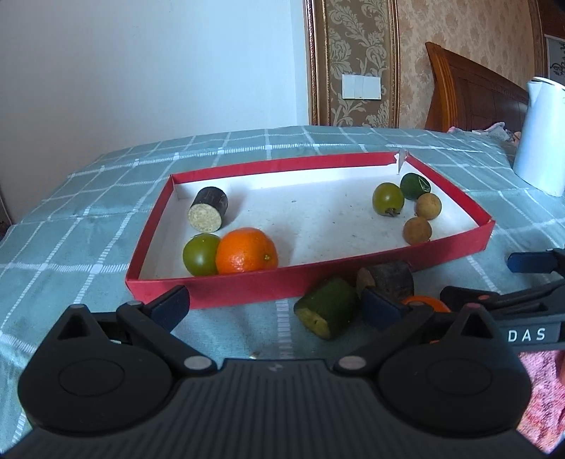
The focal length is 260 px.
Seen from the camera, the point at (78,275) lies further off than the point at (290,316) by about four centimetres.
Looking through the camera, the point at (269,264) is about seventeen centimetres away.
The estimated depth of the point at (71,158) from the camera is seventy centimetres.
